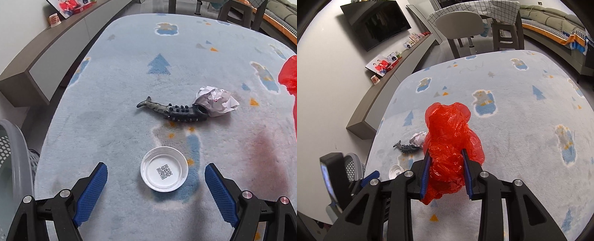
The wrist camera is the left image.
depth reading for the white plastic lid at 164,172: 125 mm
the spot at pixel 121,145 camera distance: 142 mm
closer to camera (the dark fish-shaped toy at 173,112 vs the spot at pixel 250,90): the dark fish-shaped toy at 173,112
